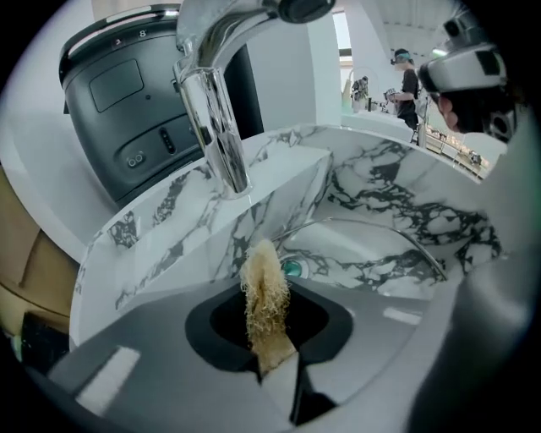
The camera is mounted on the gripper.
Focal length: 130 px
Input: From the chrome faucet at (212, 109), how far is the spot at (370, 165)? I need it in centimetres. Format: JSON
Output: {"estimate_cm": 24.7}
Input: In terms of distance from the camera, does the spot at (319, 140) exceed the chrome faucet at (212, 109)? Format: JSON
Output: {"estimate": true}
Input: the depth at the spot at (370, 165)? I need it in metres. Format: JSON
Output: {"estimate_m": 0.180}
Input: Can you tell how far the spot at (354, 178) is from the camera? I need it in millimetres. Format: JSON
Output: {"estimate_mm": 219}
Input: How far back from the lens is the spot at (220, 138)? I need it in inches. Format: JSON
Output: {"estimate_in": 4.0}
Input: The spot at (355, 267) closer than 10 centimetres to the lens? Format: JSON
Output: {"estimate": false}
